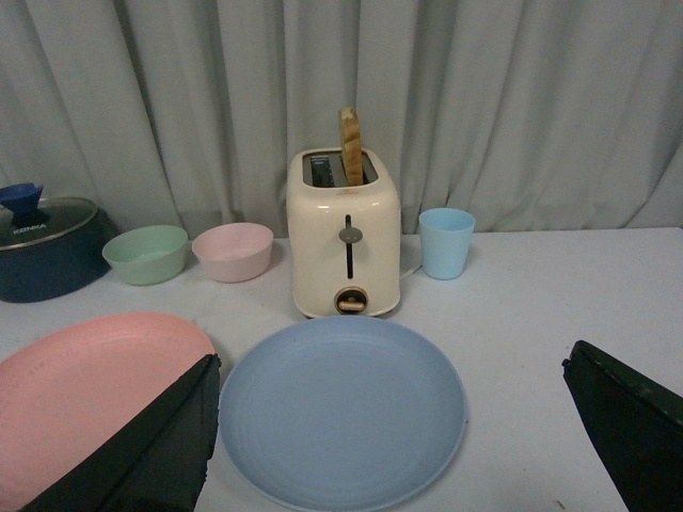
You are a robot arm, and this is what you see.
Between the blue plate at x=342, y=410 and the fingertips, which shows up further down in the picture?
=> the blue plate at x=342, y=410
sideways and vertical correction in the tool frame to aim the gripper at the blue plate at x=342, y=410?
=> left 0.9 cm; down 25.7 cm
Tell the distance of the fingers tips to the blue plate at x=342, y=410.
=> approx. 32.8 cm
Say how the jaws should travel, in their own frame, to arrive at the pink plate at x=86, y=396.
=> left 26.8 cm; down 26.4 cm; forward 22.5 cm
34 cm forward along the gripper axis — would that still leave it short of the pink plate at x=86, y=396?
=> no
